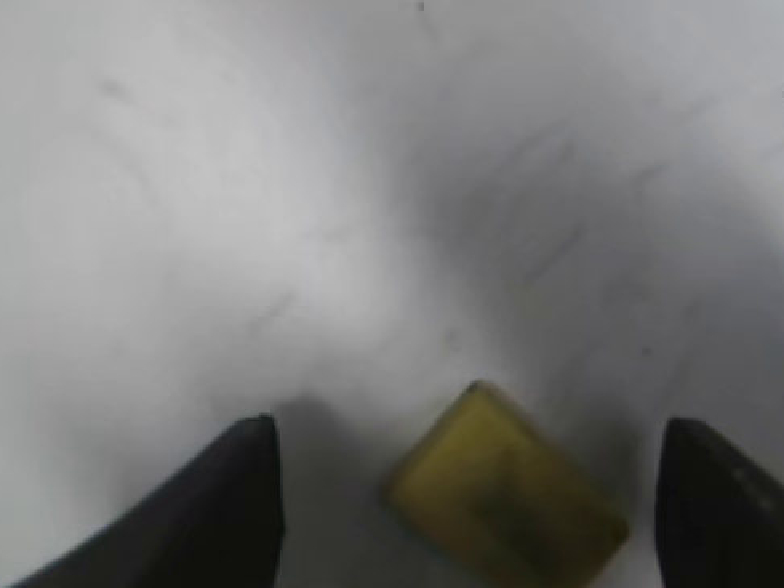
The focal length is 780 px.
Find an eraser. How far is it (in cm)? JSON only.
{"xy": [506, 502], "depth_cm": 11.9}
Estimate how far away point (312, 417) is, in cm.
12.7
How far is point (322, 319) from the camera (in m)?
0.125
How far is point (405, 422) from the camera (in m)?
0.128
